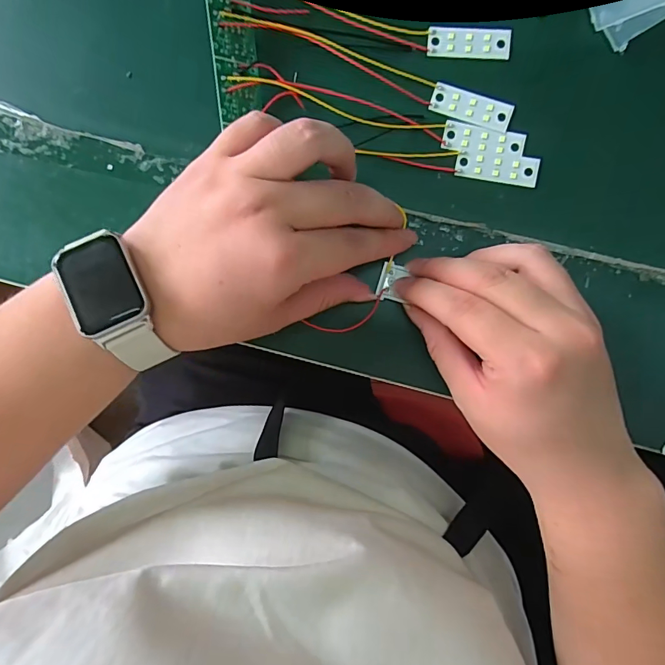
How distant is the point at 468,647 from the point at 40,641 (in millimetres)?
191

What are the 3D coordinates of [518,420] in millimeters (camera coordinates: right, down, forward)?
(86, 41, 203)

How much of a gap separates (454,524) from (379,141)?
10.06 inches

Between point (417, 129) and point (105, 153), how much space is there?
0.184 metres

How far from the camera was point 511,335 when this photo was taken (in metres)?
0.196

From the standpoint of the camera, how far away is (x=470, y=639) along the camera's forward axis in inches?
8.91

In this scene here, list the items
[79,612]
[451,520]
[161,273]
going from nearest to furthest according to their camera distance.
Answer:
[79,612] → [161,273] → [451,520]

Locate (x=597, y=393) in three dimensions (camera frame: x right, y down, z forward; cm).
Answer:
(12.0, 2.8, 20.0)

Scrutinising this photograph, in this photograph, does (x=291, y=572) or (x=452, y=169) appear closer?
(x=291, y=572)

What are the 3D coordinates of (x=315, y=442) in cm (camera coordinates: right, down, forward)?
(-1.2, 8.1, 32.6)

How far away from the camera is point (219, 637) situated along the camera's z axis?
17.0 cm

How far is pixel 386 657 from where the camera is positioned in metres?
0.199

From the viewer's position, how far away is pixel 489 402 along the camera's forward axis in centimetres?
21.5

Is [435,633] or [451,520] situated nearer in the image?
[435,633]

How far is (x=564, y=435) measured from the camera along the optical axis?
0.652 feet

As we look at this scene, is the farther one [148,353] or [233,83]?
[233,83]

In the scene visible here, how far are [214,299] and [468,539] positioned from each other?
0.244 metres

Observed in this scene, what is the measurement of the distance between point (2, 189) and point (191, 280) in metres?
0.166

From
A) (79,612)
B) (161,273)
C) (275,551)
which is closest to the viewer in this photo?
(79,612)

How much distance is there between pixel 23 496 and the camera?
1.906 ft

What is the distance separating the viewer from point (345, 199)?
20.7cm

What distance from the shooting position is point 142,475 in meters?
0.324

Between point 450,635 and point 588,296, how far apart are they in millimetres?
197
